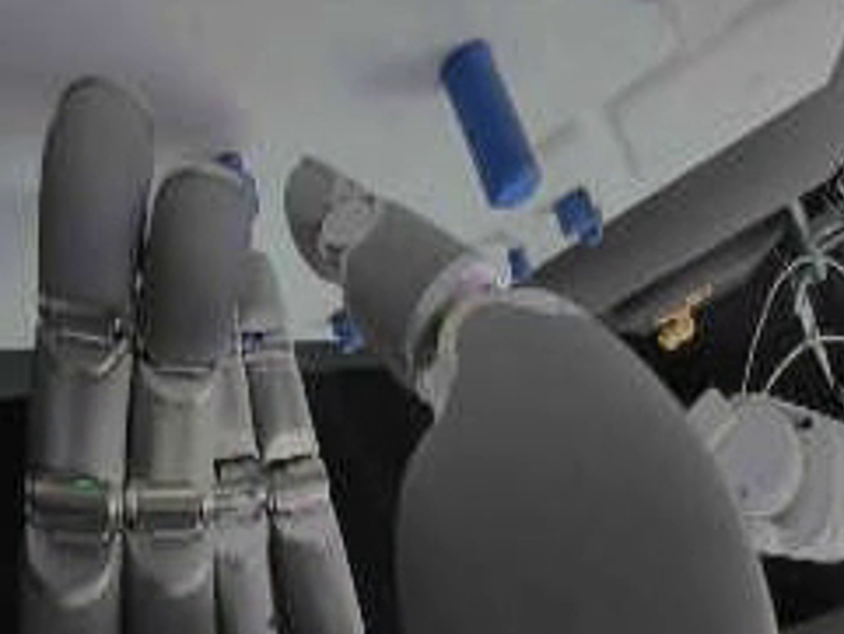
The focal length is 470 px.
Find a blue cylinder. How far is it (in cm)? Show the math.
Position in the image: (492, 127)
Edges: (460, 45), (520, 202)
Span in the image = sqrt((520 - 460)**2 + (202 - 45)**2) = 168 px
True span ~ 4.4 cm
Distance from the camera = focal length * true span / span in the image = 470 * 4.4 / 168 = 12.3 cm
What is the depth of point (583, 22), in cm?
13.6
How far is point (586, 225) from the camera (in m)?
0.24
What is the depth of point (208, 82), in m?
0.12
